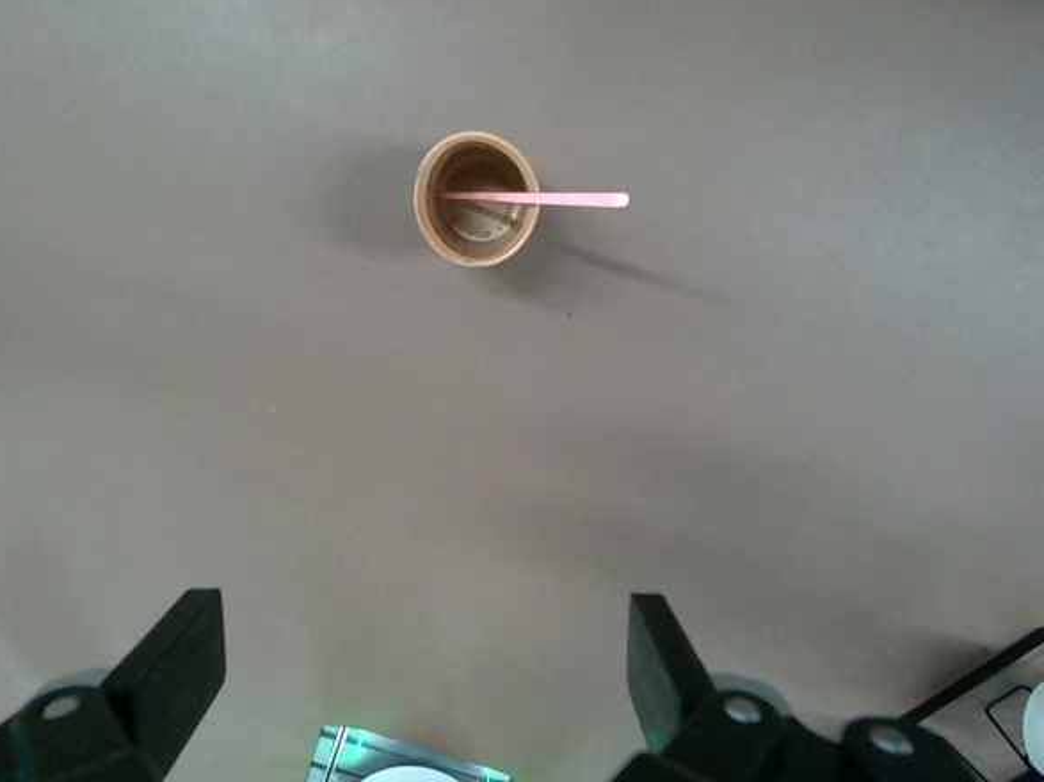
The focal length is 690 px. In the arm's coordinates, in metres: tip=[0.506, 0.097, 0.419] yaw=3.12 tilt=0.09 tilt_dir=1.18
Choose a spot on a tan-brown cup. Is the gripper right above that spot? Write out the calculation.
Tan-brown cup: pixel (468, 221)
Where the gripper would land: (478, 328)
Offset right in the image ≈ -0.006 m
Offset up in the image ≈ 0.089 m
Image right, in the arm's axes = (cos(yaw), sin(yaw)) = (cos(3.12), sin(3.12)) = (-1.000, 0.022)
Image up, in the arm's axes = (-sin(yaw), cos(yaw)) = (-0.022, -1.000)
Move = offset right × image right + offset up × image up = -0.006 × (-1.000, 0.022) + 0.089 × (-0.022, -1.000) = (0.004, -0.089) m
New position = tip + move = (0.506, 0.097) + (0.004, -0.089) = (0.510, 0.008) m
Length of the move = √(0.004² + (-0.089)²) = 0.089 m
Lined up (within 0.02 m)? 0.089 ≥ 0.02, so no
